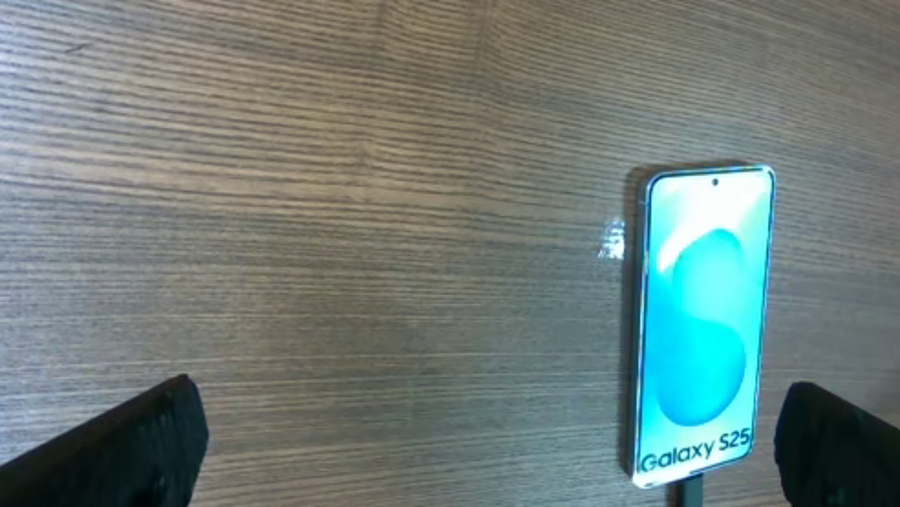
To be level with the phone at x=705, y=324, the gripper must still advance 14.5 cm.
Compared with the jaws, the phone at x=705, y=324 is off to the right.
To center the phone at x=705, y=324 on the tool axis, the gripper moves 9.3 cm to the right and 9.5 cm down.
